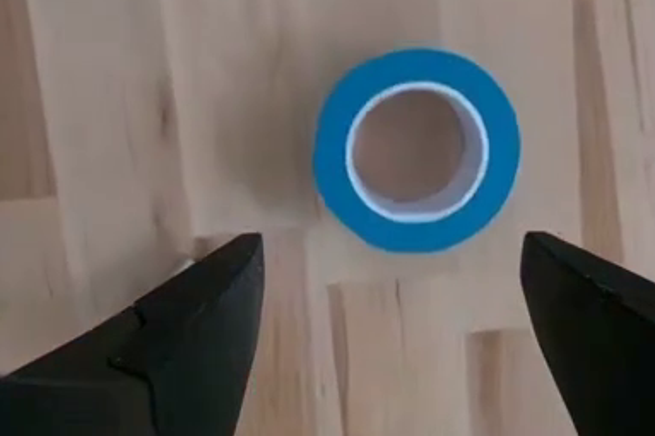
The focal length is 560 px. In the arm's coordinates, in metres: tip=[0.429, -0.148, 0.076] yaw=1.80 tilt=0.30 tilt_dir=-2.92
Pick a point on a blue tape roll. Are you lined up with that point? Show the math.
Blue tape roll: pixel (419, 149)
Spot straight below the gripper: (384, 209)
Offset right in the picture ~ 0.013 m
Offset up in the picture ~ 0.017 m
Picture right, in the arm's axes = (cos(yaw), sin(yaw)) = (cos(1.80), sin(1.80)) = (-0.227, 0.974)
Picture up, in the arm's axes = (-sin(yaw), cos(yaw)) = (-0.974, -0.227)
Move = offset right * picture right + offset up * picture up = 0.013 * (-0.227, 0.974) + 0.017 * (-0.974, -0.227) = (-0.020, 0.009) m
New position = tip + move = (0.429, -0.148) + (-0.020, 0.009) = (0.409, -0.139) m
Length of the move = sqrt((-0.020)**2 + 0.009**2) = 0.022 m
Lined up (within 0.02 m)? 0.022 >= 0.02, so no
